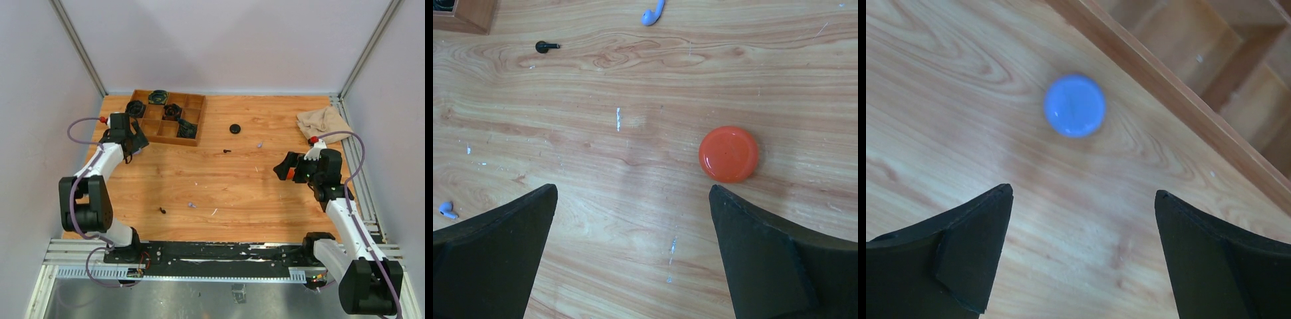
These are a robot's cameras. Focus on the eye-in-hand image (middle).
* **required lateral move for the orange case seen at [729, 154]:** right
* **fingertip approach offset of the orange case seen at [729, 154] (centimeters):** 6
